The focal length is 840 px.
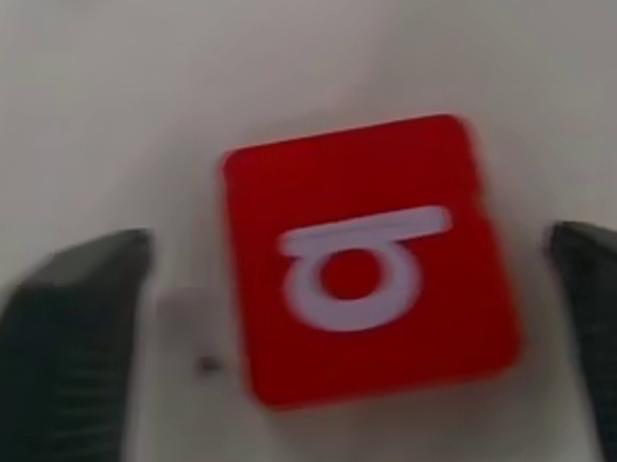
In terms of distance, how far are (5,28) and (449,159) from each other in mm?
71

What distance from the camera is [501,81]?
0.115 m

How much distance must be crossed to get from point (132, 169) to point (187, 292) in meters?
0.020

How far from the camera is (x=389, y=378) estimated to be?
9.4 cm

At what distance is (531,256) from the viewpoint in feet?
0.350

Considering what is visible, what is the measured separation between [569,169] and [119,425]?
6.6 cm

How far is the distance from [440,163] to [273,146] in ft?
0.068

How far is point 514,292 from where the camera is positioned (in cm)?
10.5

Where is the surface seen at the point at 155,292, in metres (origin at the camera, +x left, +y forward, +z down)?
(0.020, 0.108, 0.008)

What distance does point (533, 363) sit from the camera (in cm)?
10.2

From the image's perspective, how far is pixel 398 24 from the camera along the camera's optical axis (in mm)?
119

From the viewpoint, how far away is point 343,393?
0.094 meters

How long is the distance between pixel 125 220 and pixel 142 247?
0.014 m

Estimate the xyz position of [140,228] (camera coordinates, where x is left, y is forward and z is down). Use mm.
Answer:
(22, 111, 0)

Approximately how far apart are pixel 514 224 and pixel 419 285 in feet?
0.063

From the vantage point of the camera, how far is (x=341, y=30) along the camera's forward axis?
4.72 inches

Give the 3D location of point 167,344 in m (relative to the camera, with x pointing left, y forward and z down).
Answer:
(0.018, 0.106, 0.014)

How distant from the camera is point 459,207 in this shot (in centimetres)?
10.0
